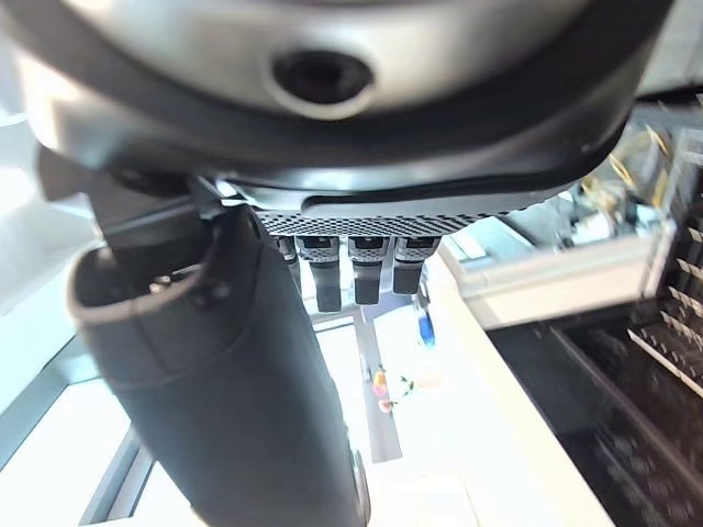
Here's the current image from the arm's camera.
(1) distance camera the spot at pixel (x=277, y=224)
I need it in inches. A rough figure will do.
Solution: around 3 inches
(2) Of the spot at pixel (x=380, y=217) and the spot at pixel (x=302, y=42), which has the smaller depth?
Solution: the spot at pixel (x=302, y=42)
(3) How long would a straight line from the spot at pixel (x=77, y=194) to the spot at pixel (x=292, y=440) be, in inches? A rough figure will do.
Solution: around 2 inches
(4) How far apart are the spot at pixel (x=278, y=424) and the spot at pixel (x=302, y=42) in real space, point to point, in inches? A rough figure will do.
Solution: around 2 inches
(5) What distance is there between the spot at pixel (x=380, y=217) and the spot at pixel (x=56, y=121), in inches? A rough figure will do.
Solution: around 2 inches
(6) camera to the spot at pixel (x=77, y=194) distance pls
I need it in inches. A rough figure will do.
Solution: around 2 inches
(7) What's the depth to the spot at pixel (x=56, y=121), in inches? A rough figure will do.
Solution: around 2 inches
